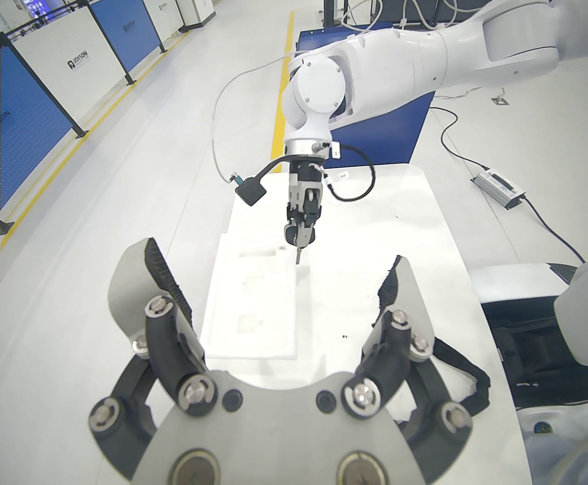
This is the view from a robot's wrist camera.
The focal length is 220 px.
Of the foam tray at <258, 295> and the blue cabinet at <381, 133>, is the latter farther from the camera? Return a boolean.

True

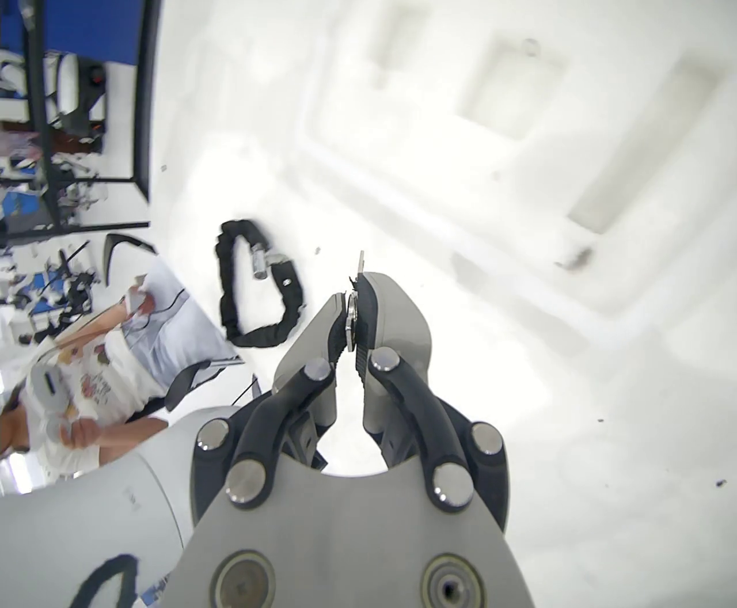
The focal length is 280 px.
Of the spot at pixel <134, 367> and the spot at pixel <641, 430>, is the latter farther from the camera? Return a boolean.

False

